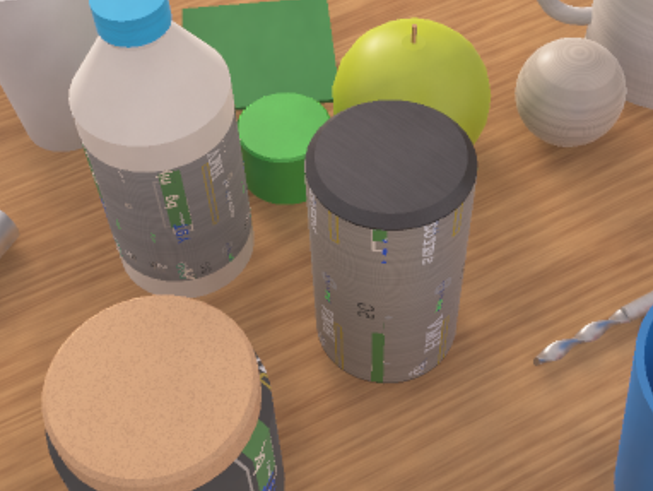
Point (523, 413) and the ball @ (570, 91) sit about 164 mm from each other.
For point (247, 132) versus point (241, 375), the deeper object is point (247, 132).
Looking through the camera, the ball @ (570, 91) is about 495 mm away.
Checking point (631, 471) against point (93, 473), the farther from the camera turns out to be point (631, 471).
